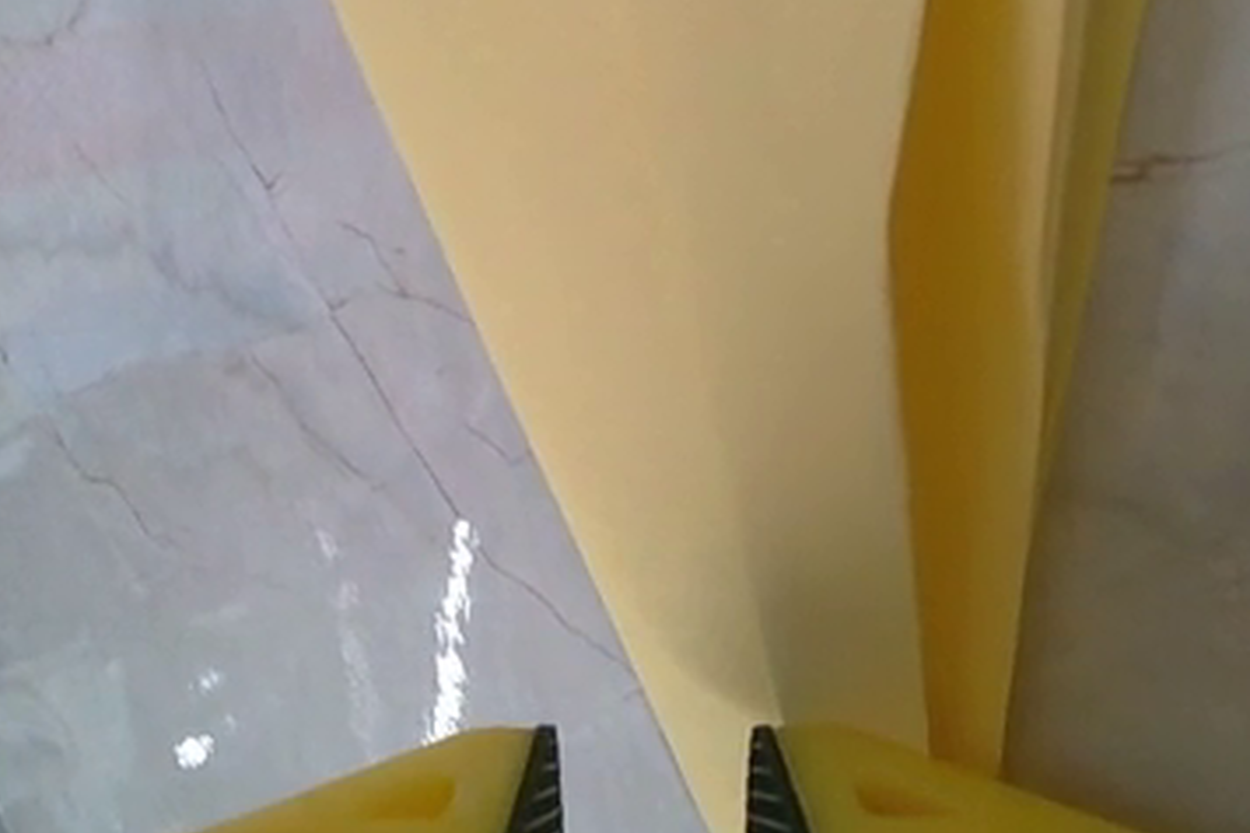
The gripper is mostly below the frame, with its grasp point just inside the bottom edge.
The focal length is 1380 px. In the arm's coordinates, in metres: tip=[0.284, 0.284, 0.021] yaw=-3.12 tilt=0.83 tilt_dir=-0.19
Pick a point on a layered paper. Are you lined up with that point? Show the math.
Layered paper: at (691, 131)
Going straight down, the gripper lands at: (757, 734)
Gap right in the picture ≈ -0.005 m
Gap up in the picture ≈ 0.043 m
Picture right, in the arm's axes = (cos(yaw), sin(yaw)) = (cos(-3.12), sin(-3.12)) = (-1.000, -0.022)
Picture up, in the arm's axes = (-sin(yaw), cos(yaw)) = (0.022, -1.000)
Move = gap right × picture right + gap up × picture up = -0.005 × (-1.000, -0.022) + 0.043 × (0.022, -1.000) = (0.006, -0.043) m
Target = tip + move = (0.284, 0.284) + (0.006, -0.043) = (0.290, 0.241) m
Distance to move = √(0.006² + (-0.043)²) = 0.043 m
Lined up (within 0.02 m)? 0.043 ≥ 0.02, so no
